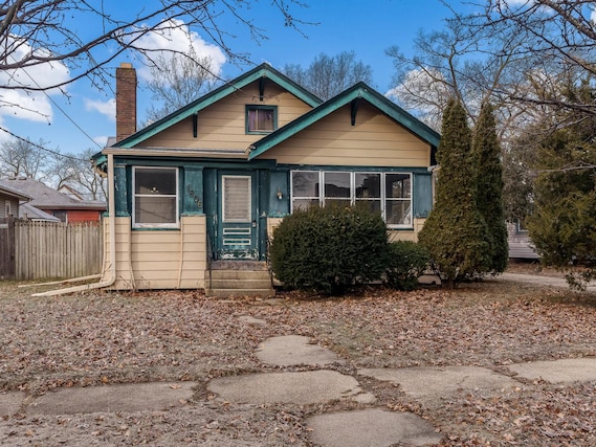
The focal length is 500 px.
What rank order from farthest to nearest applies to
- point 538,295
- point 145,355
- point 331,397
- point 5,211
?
1. point 5,211
2. point 538,295
3. point 145,355
4. point 331,397

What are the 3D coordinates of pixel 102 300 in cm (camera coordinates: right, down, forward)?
(-382, 151, 960)

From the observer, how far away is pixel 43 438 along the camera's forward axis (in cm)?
323

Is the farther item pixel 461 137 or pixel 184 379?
pixel 461 137

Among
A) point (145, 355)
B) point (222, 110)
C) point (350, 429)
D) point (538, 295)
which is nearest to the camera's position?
point (350, 429)

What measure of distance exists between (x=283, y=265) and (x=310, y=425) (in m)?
6.27

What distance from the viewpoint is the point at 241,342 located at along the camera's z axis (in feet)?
20.0

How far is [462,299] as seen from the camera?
9576 mm

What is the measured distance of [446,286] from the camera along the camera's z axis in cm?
1128

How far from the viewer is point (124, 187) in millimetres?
10885

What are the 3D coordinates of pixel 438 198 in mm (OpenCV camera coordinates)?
(3011, -540, 10676)

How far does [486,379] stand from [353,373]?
1.23 m

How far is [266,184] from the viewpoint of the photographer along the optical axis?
11670 mm

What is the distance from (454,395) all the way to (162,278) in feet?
27.1

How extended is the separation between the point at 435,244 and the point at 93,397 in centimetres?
785

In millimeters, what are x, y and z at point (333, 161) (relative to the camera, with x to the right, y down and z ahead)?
(838, -1458, 11692)

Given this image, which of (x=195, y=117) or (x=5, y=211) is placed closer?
(x=195, y=117)

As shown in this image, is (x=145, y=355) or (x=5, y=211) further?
(x=5, y=211)

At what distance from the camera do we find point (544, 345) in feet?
19.4

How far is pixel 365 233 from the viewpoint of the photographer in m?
9.70

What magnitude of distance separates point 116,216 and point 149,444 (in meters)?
8.36

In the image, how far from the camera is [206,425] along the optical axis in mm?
3470

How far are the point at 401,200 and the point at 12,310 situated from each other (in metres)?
8.52
